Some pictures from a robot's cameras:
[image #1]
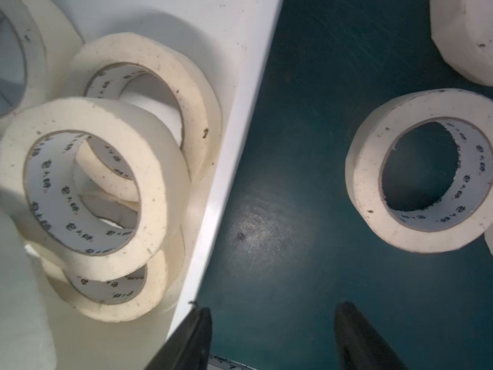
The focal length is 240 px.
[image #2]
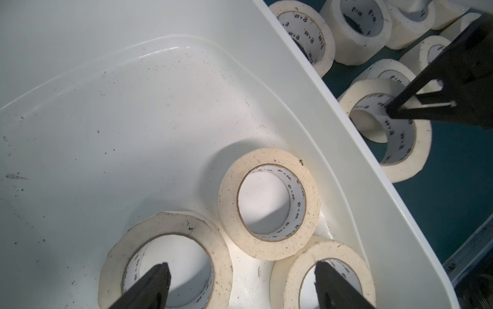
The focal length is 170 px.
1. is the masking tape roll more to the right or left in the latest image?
right
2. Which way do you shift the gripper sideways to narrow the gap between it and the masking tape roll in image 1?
left
